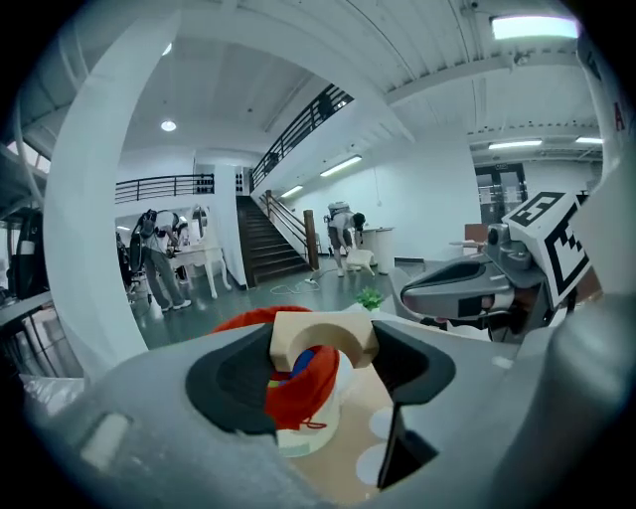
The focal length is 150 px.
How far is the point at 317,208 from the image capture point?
4605 mm

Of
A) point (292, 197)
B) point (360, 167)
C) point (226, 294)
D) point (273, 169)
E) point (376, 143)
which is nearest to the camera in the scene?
point (226, 294)

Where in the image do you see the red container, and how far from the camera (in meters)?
(301,386), 0.105 meters

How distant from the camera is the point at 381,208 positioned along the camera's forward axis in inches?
123.52

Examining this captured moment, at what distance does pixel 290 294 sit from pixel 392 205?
8.736ft

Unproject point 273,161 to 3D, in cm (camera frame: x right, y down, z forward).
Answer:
(-155.9, -299.4, 448.6)

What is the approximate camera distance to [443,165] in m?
1.99

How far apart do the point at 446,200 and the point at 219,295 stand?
4.17 meters

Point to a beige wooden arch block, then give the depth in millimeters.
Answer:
(323, 336), 83 millimeters

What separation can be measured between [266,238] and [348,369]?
375.4 centimetres

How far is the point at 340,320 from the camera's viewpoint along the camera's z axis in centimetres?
8.3

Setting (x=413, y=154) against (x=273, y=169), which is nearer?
(x=413, y=154)

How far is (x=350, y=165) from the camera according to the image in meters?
3.48

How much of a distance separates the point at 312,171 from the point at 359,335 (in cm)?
453.3

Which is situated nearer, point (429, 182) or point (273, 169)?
point (429, 182)

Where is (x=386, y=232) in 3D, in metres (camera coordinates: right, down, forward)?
(1.055, -0.295, 2.279)

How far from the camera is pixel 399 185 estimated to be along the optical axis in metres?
2.72

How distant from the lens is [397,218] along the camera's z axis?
2914mm

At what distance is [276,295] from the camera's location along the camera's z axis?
2010 mm
